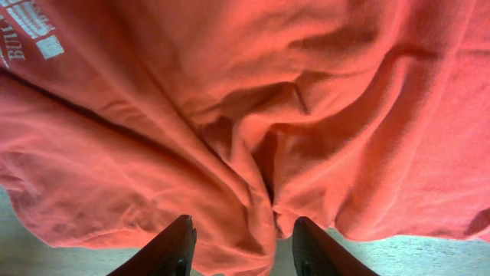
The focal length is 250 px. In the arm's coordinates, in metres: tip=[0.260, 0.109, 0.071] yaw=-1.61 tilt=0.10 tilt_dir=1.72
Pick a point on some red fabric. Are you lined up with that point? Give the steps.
Red fabric: pixel (247, 114)
Going straight down, the gripper lands at: (255, 138)
Offset right in the picture ≈ -0.005 m
Offset up in the picture ≈ 0.017 m
Picture right, in the arm's axes = (cos(yaw), sin(yaw)) = (cos(-1.61), sin(-1.61)) = (-0.039, -0.999)
Picture up, in the arm's axes = (-sin(yaw), cos(yaw)) = (0.999, -0.039)
Move = offset right · picture right + offset up · picture up = -0.005 · (-0.039, -0.999) + 0.017 · (0.999, -0.039) = (0.017, 0.004) m
Goal = tip + move = (0.260, 0.109) + (0.017, 0.004) = (0.277, 0.113) m
Distance to move = √(0.017² + 0.004²) = 0.017 m
Lined up (within 0.02 m)? 0.017 < 0.02, so yes
